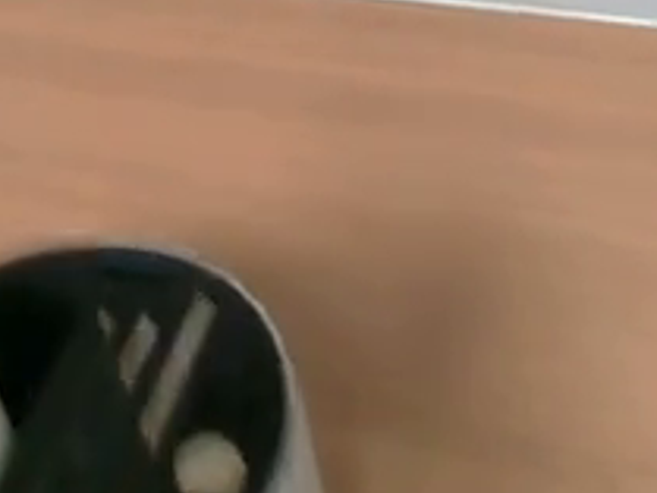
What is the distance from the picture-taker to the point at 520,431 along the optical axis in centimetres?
54.4

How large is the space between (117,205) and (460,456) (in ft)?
0.937

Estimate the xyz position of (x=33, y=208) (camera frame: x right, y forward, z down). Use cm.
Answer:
(-20.2, 68.3, -2.6)

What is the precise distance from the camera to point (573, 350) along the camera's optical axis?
0.576 metres

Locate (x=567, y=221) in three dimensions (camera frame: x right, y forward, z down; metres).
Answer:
(0.141, 0.635, -0.016)

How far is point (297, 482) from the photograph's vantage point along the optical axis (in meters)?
0.310

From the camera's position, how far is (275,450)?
30.6cm

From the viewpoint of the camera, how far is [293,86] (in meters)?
0.752

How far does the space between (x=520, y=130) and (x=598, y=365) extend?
7.26 inches

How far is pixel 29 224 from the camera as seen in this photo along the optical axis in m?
0.670

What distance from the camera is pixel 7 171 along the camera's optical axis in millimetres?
714

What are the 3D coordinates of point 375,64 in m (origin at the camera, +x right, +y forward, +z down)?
(0.032, 0.753, -0.134)

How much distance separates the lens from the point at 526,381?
0.563 m

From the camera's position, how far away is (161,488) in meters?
0.300
